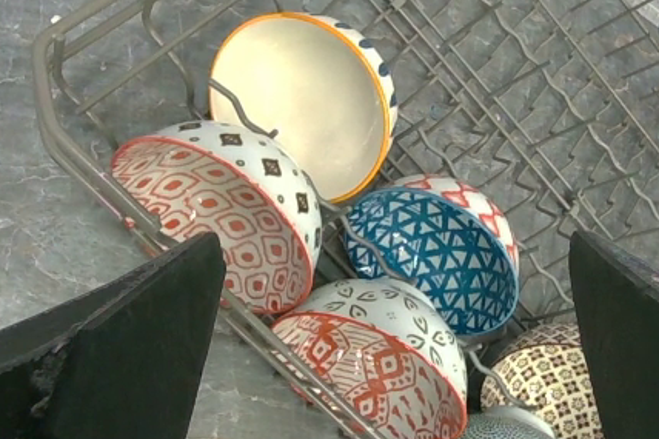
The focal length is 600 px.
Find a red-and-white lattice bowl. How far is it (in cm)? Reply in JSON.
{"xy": [216, 208], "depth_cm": 35.0}
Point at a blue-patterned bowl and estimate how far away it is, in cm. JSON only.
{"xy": [431, 247], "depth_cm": 37.9}
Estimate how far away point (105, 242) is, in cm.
33.4
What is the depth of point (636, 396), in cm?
9.9
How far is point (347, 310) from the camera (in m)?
0.293
